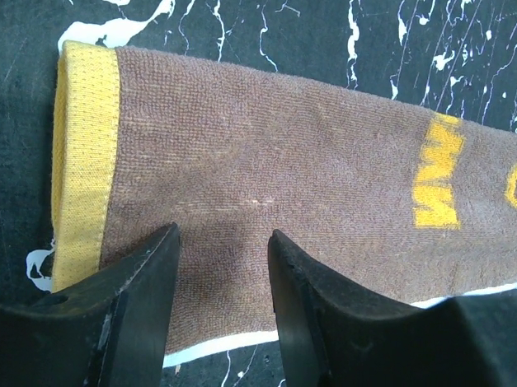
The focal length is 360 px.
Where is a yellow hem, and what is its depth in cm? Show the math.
Location: (86, 99)
Edges: (53, 165), (114, 168)
Span in the image = √((114 − 53)² + (168 − 165)²) = 61 px
Physical span ≈ 2.0 cm
Depth = focal length × physical span ÷ span in the image = 360 × 2.0 ÷ 61 = 11.8 cm
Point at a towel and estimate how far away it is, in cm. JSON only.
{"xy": [427, 201], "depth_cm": 21.5}
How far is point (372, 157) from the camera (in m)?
0.189
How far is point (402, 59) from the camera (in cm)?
20.4
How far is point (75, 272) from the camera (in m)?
0.126
